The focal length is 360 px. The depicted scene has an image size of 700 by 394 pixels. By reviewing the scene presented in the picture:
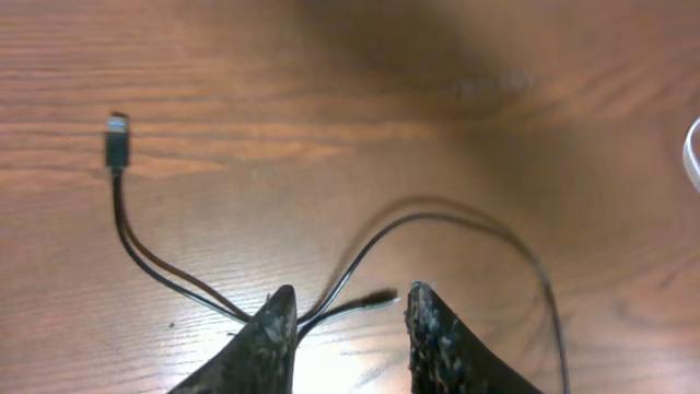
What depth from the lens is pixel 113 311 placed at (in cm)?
27.9

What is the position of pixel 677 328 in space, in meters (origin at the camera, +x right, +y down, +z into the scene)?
(0.334, 0.135, 0.356)

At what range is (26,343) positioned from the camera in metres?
0.27

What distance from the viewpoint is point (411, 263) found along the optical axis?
317 millimetres

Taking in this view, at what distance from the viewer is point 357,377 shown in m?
0.31

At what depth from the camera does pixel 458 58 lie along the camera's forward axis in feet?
1.08

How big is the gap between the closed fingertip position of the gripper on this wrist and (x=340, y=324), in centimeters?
22.4

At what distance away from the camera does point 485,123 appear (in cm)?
33.0

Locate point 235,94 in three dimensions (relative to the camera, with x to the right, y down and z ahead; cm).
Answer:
(-9.3, -8.5, 29.8)

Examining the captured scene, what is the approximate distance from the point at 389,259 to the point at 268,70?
19.4cm

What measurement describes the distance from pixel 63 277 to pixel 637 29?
57.3 cm

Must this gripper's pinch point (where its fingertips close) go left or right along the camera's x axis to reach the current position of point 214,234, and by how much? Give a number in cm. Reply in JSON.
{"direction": "left", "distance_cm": 10.9}

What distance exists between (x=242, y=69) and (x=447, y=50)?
0.19 m

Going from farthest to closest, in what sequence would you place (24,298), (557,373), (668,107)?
(668,107)
(557,373)
(24,298)

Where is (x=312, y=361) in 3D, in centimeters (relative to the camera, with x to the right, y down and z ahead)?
(-2.9, 14.1, 30.1)

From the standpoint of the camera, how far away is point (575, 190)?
34.3 centimetres

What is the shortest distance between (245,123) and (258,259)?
115 mm

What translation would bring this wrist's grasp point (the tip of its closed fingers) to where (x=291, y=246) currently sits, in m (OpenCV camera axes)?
(-0.047, 0.009, 0.207)

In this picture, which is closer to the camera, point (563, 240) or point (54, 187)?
point (54, 187)

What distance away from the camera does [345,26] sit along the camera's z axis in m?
0.31

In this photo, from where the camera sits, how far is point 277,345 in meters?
0.07

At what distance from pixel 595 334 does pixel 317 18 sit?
1.300 feet

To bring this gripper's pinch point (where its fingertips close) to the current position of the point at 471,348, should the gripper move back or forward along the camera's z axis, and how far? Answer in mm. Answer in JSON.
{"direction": "back", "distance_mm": 32}

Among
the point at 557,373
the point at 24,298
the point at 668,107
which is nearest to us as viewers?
the point at 24,298

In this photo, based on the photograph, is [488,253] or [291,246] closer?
[291,246]

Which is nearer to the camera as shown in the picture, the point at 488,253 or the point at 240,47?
the point at 240,47

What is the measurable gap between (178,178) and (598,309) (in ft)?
1.33
